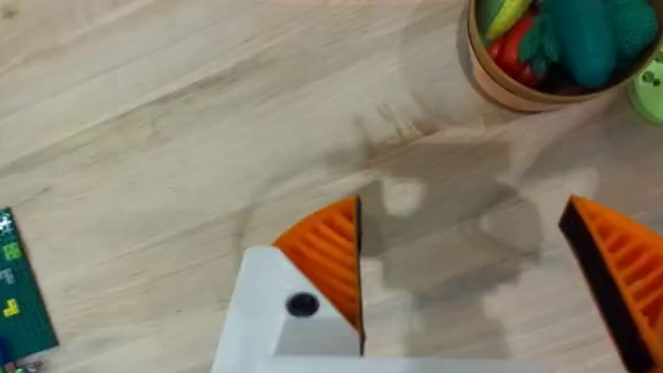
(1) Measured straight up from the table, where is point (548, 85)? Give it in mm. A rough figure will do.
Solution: 59 mm.
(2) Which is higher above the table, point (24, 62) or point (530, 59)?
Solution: Point (530, 59).
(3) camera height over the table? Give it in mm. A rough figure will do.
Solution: 415 mm.
